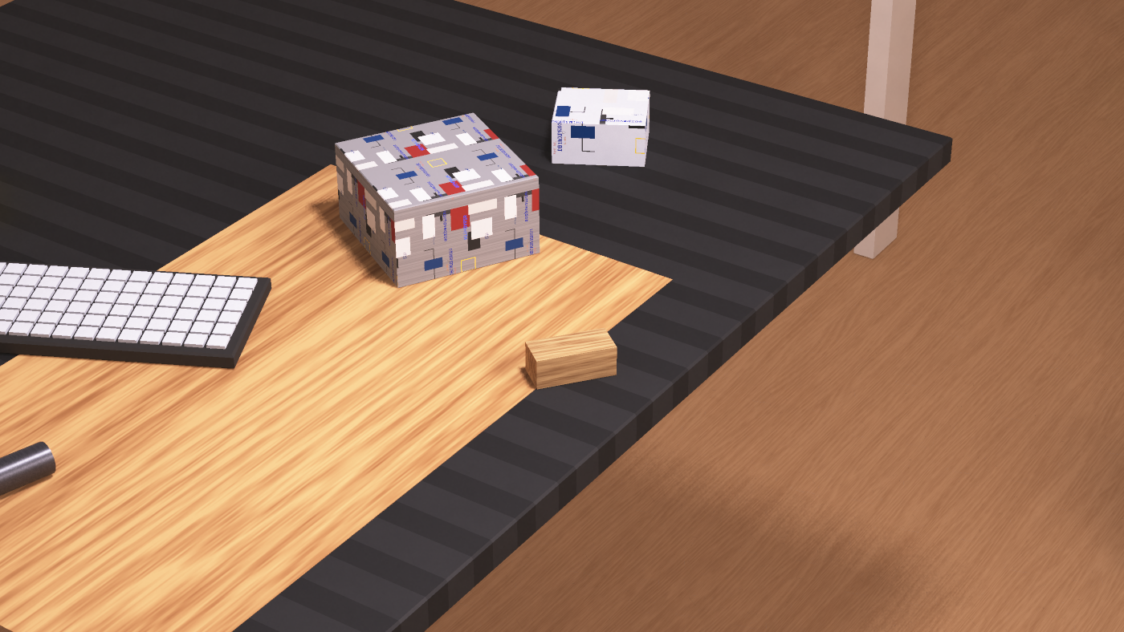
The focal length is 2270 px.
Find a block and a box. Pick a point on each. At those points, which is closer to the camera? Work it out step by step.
Block: pixel (571, 358), depth ≈ 185.7 cm
Box: pixel (600, 127), depth ≈ 217.3 cm
Comparison: 185.7 < 217.3
Answer: block
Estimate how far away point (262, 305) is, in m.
1.971
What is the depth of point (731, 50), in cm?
444.9
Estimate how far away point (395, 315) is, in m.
1.962
